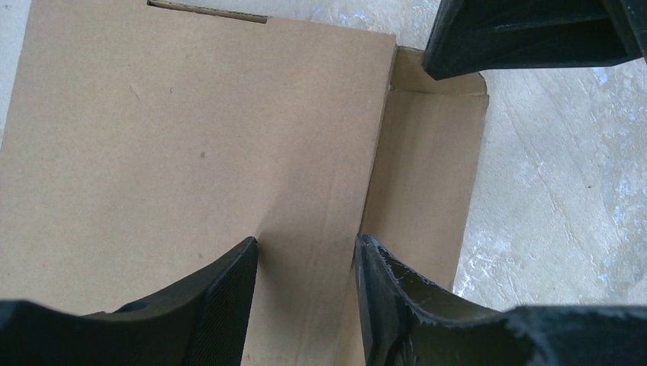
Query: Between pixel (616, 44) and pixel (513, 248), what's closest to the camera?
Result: pixel (616, 44)
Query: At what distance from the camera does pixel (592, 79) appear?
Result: 7.8 in
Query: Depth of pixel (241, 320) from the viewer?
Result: 4.3 in
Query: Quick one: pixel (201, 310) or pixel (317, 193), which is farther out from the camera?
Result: pixel (317, 193)
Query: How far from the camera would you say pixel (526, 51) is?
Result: 5.0 in
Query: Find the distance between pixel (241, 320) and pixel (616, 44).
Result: 6.0 in
